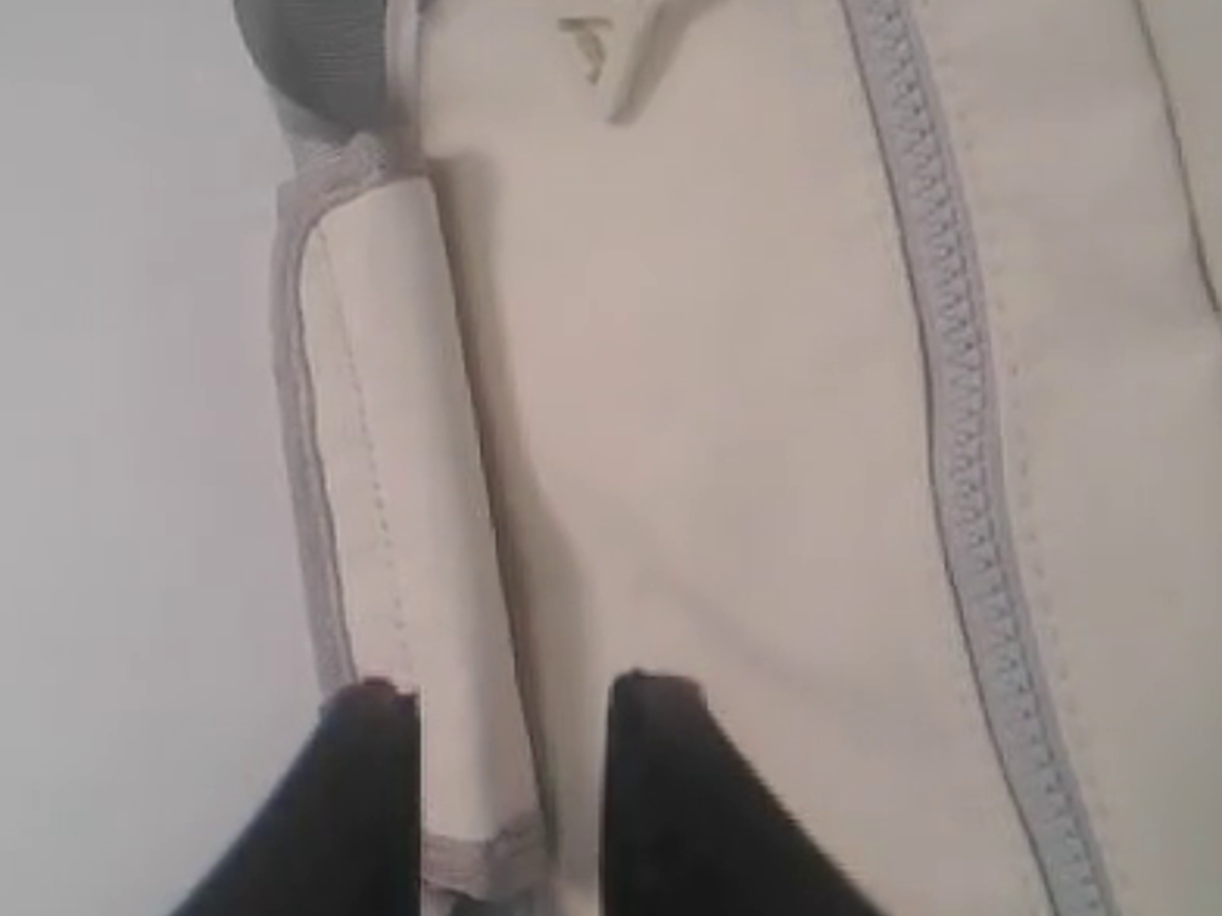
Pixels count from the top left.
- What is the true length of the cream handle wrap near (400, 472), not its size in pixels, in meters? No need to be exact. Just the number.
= 0.12
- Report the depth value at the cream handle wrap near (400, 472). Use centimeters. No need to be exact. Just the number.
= 26
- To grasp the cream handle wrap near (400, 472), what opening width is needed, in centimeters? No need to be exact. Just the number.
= 3
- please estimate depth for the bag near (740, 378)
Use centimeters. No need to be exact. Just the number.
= 24
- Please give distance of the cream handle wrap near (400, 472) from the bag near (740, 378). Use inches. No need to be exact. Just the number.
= 2
